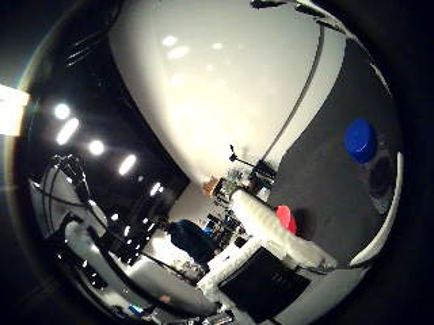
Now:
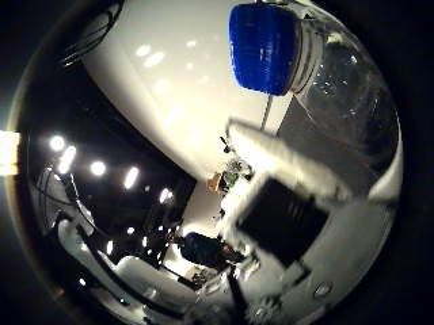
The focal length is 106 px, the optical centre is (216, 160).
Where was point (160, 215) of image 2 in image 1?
[147, 208]
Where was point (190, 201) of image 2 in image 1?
[179, 199]
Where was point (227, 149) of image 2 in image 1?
[232, 157]
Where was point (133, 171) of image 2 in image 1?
[130, 159]
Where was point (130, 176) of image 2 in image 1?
[126, 163]
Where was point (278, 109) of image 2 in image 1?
[293, 131]
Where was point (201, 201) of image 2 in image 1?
[190, 202]
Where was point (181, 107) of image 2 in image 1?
[197, 107]
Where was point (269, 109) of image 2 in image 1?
[284, 129]
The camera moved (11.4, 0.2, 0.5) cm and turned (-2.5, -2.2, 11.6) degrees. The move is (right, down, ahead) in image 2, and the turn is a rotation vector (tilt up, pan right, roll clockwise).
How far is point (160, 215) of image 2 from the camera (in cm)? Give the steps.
In image 1: (147, 208)
Lens distortion: too large to triangulate
Depth by eye ~ 453.3 cm
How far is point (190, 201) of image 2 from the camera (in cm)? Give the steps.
In image 1: (179, 199)
Lens distortion: small
Corrected for the turn = (179, 199) rotated by (2.5, 2.2, -11.6) degrees = (192, 199)
Parallax in x = 192 - 190 = 2 px, too small to triangulate
Depth by eye ~ 652.8 cm
